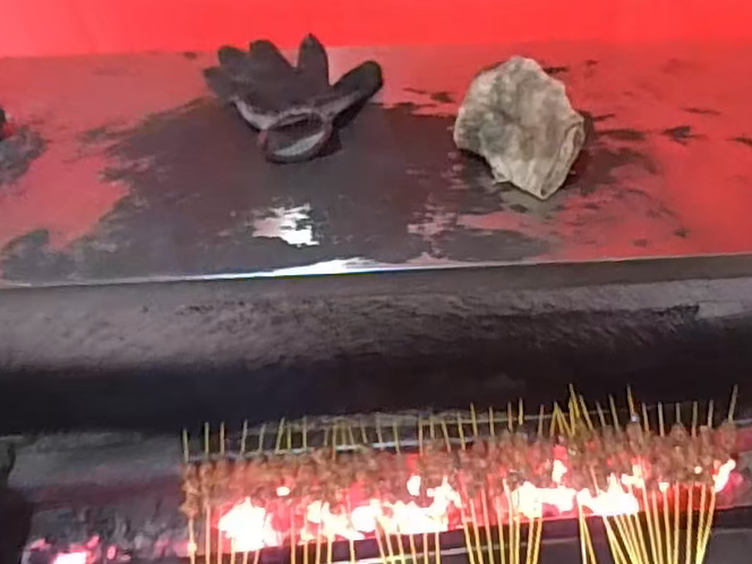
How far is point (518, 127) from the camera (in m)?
0.608
